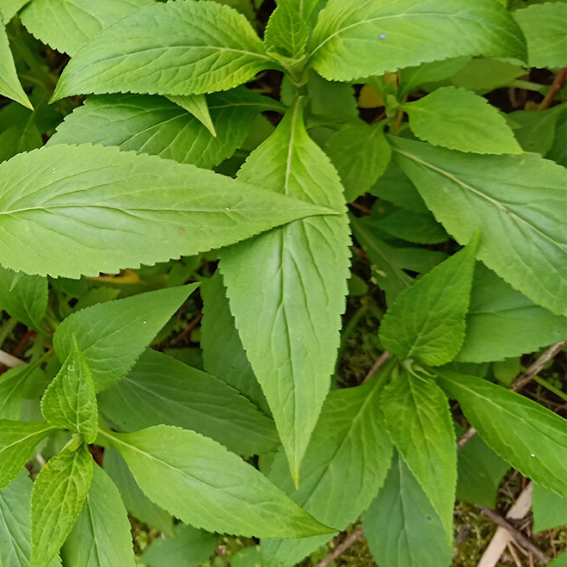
How much is the distance from the pale green new growth seen at (x=72, y=397) to the surface at (x=124, y=50)? (Unit: cm) Leave out the unit.
Answer:
11.0
the depth at the broad lance-shaped leaf seen at (x=111, y=210)? (Unit: cm) Leave out the unit.
Answer:
24.7
How far are the broad lance-shaped leaf seen at (x=111, y=210) and the surface at (x=438, y=171) from each other? (Unit: cm) Leave out the unit.
Answer:
11.5
I'd like to know the distance between the surface at (x=208, y=340) and the surface at (x=316, y=372). (Unit: cm) Leave out the unit.
Answer:
8.3
Which is more close to camera, the surface at (x=208, y=340) or the surface at (x=124, y=50)?
Answer:
surface at (x=124, y=50)
camera to the surface at (x=438, y=171) distance pls
(Unit: cm) Leave out the unit.
Answer:
28.6
